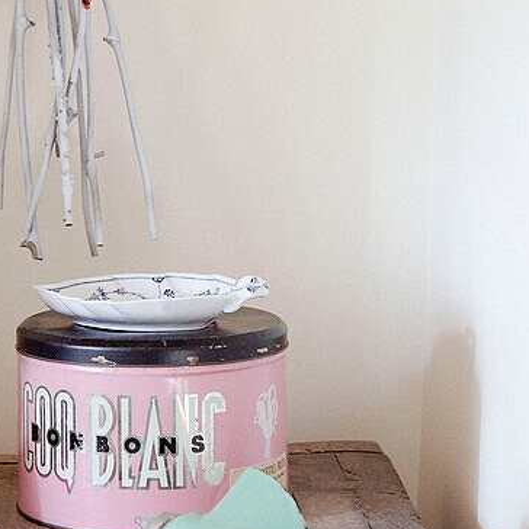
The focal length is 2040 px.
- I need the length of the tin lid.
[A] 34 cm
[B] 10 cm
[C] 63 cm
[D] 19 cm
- [D] 19 cm
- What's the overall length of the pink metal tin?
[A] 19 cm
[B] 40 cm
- [A] 19 cm
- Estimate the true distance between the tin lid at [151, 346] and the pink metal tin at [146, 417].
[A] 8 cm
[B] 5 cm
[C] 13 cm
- [B] 5 cm
